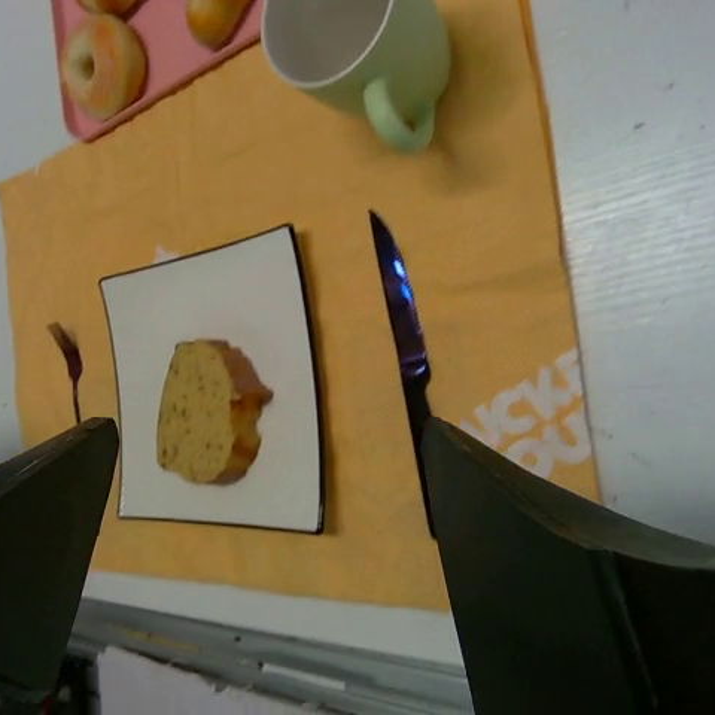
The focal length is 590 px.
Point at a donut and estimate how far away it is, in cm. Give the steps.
Location: (103, 52)
Edges: (71, 97), (135, 33)
Size in the image = √((135 − 71)² + (97 − 33)²) = 91 px
True size ≈ 8.2 cm
Distance from the camera = focal length × true size / size in the image = 590 × 8.2 / 91 = 53.2 cm
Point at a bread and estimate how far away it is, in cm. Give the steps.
Location: (215, 395)
Edges: (195, 483), (229, 345)
Size in the image = √((229 − 195)² + (483 − 345)²) = 142 px
True size ≈ 10.8 cm
Distance from the camera = focal length × true size / size in the image = 590 × 10.8 / 142 = 44.9 cm
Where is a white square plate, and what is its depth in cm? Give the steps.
Location: (239, 294)
Edges: (203, 254), (225, 523)
Size in the image = √((225 − 203)² + (523 − 254)²) = 270 px
True size ≈ 20.9 cm
Distance from the camera = focal length × true size / size in the image = 590 × 20.9 / 270 = 45.7 cm
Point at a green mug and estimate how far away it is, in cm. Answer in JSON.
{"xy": [374, 58], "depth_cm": 28.1}
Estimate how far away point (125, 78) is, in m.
0.495
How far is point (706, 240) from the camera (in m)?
0.281
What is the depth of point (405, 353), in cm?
37.3
